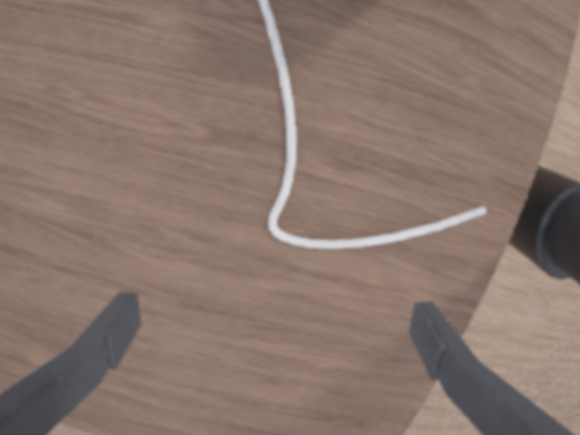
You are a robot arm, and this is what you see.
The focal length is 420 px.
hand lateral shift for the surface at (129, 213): Left: 11.8 centimetres.
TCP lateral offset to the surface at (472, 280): Right: 17.0 centimetres.
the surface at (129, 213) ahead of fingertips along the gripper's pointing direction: 20.4 centimetres.
